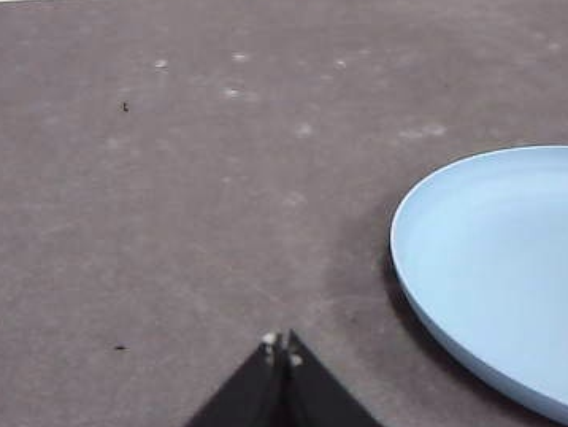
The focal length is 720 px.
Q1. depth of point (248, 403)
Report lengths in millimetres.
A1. Approximately 102 mm.

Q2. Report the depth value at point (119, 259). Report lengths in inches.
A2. It's about 13.6 in away.

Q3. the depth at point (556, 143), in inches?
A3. Maybe 17.7 in.

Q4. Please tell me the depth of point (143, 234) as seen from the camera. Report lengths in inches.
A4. That's 14.3 in.

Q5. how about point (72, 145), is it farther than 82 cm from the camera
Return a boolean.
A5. false

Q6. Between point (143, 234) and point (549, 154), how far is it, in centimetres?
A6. roughly 21.7 cm

